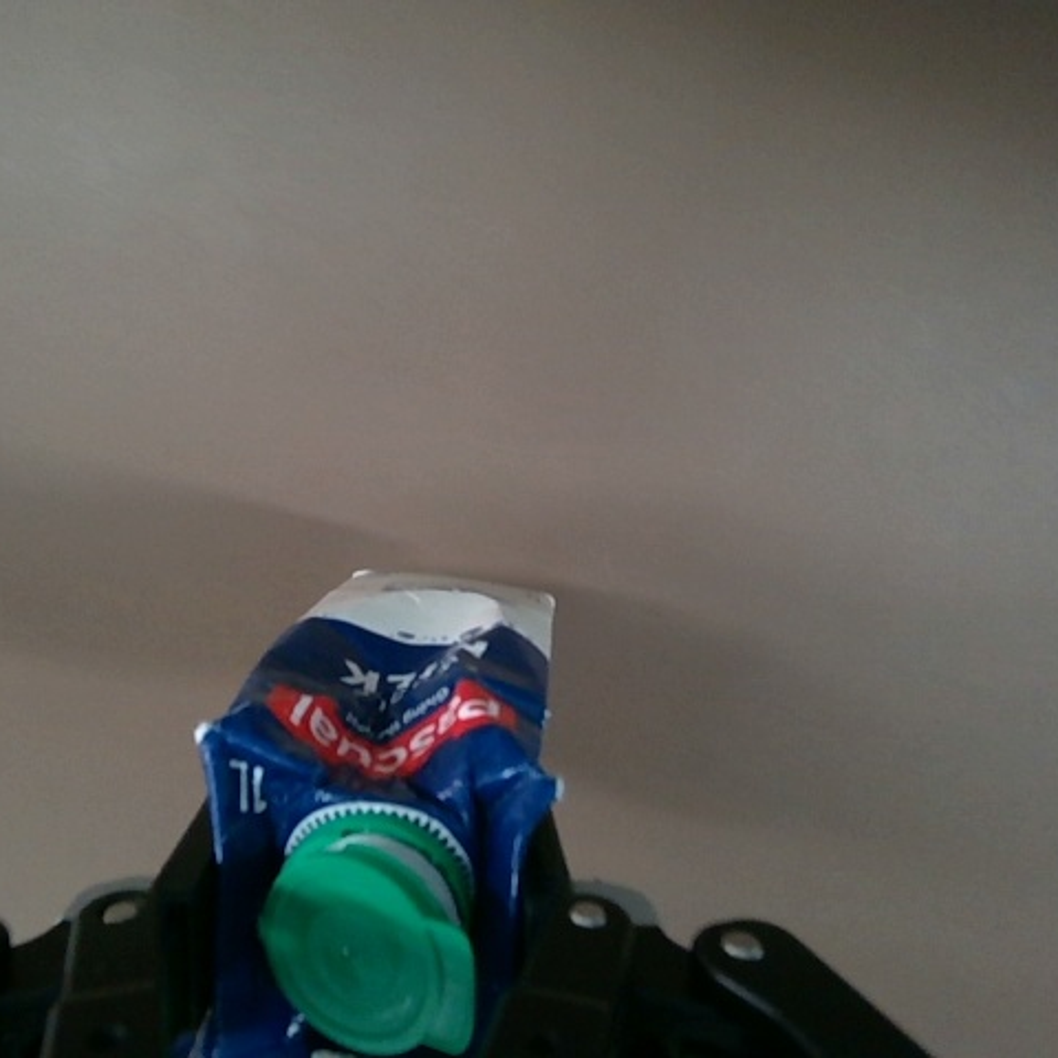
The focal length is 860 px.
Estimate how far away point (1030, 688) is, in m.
0.414
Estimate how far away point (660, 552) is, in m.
0.401
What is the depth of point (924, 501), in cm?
39.5
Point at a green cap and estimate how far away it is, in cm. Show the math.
Pixel: (369, 946)
Endpoints: (261, 932), (461, 926)
Apparent size = √((461 - 261)² + (932 - 926)²) = 200 px
True size ≈ 2.9 cm
Distance = focal length · true size / apparent size = 860 · 2.9 / 200 = 12.5 cm
